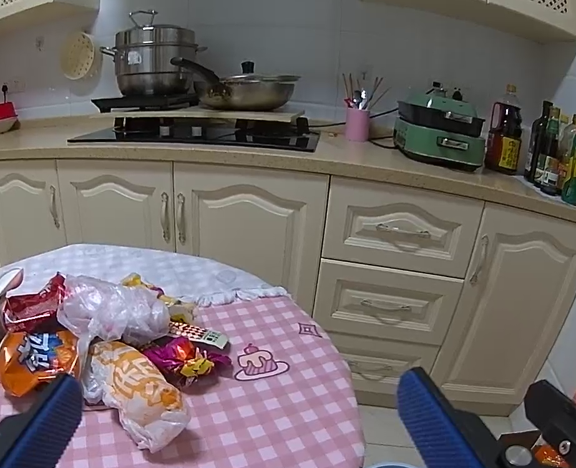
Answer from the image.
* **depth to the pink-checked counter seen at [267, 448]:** 268mm.
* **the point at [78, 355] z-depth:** 281mm.
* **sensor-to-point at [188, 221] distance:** 1021mm.
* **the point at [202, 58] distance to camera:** 1373mm.
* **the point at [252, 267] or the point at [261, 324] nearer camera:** The point at [261, 324].
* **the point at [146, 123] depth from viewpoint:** 1140mm.
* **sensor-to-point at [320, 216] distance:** 964mm.
